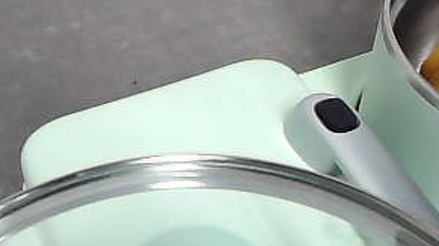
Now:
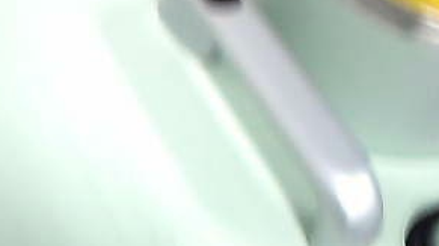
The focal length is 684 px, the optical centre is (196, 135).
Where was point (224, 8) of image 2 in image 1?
[340, 130]
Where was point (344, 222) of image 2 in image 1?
out of view
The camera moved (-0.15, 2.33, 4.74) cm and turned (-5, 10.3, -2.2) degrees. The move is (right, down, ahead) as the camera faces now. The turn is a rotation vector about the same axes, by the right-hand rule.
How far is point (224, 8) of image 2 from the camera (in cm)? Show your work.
Same point in image 1: (340, 130)
Lens distortion: small
Corrected for the turn = (340, 130) rotated by (5, -10.3, 2.2) degrees = (216, 74)
Parallax in y = 74 − 8 = 66 px
Pixels from centre = 74 − 135 = -61 px
Depth = (focal length × move down − pixels from centre × move ahead) ÷ parallax = (684 × 2.33 − (-61) × 4.74) ÷ 66 = (1593.72 − (-289.14)) ÷ 66 = 1882.86 ÷ 66 = 28.5 cm
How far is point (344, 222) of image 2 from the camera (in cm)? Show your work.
Same point in image 1: out of view, so can't triangulate
Estimated depth ≈ 24.0 cm
